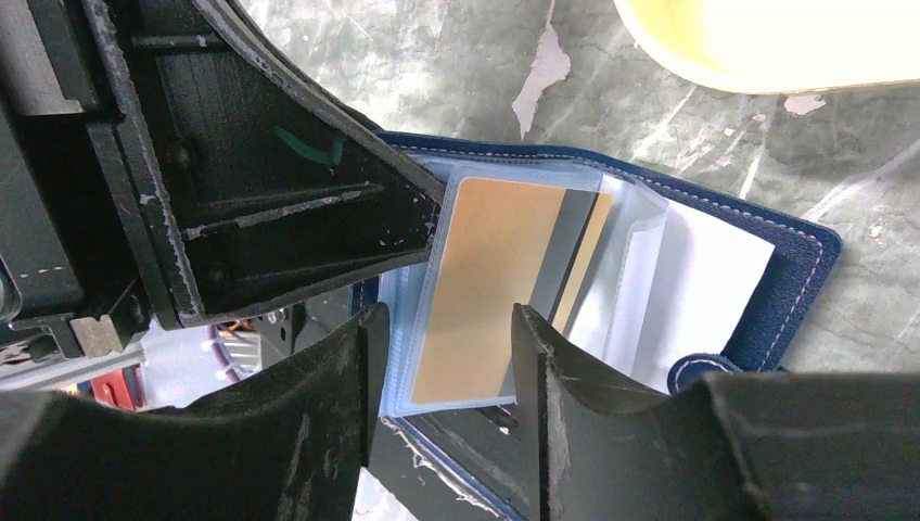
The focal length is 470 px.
[request] Does the tan card at x=488, y=251 lie closer than 5 cm to the tips of the claw?
(A) No
(B) Yes
[reply] B
